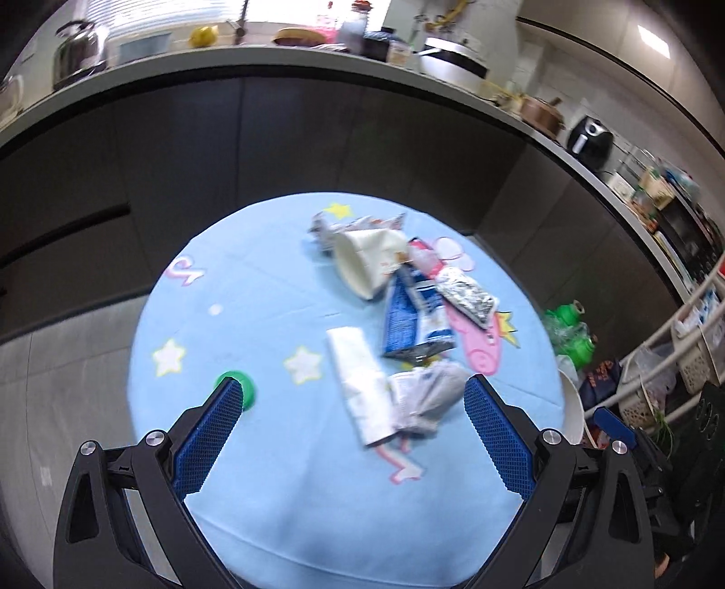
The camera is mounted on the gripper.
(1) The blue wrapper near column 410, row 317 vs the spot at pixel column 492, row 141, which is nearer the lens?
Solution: the blue wrapper near column 410, row 317
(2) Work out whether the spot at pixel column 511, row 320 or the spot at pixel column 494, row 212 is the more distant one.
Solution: The spot at pixel column 494, row 212 is farther.
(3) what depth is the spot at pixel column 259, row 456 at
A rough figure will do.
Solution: 8 inches, roughly.
